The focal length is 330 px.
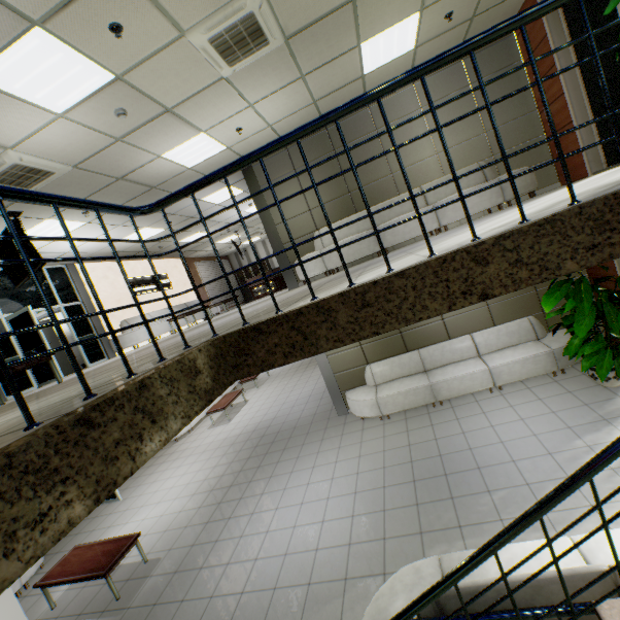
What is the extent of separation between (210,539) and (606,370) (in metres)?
7.08

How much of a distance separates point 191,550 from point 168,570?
0.40 m

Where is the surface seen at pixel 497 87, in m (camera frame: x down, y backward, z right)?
(-4.50, -6.58, 3.80)

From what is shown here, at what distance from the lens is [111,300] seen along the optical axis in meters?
11.7

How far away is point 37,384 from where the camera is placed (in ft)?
28.6

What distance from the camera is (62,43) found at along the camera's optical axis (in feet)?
11.2

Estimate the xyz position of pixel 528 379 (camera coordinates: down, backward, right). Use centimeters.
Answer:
(145, -684, 458)

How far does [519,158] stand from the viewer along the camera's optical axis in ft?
22.1

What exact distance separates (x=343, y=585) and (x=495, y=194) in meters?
6.71

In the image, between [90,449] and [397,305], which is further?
[397,305]

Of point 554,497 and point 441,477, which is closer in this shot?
point 554,497

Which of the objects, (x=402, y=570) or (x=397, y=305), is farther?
(x=402, y=570)

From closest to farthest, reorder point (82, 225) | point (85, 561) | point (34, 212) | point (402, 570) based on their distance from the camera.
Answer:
point (402, 570)
point (85, 561)
point (34, 212)
point (82, 225)

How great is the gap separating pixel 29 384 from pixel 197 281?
9278mm

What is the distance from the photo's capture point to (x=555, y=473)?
4.41m

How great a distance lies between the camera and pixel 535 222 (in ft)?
5.24

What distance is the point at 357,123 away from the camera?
7.26 metres

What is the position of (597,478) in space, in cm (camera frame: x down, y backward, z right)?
(211, -410, 361)

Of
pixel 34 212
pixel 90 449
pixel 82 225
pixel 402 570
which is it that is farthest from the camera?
pixel 82 225

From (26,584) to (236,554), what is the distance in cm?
477

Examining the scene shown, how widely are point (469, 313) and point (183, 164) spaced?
7.05 metres

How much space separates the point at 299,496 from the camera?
6.02 meters

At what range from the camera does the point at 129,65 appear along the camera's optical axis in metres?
3.98
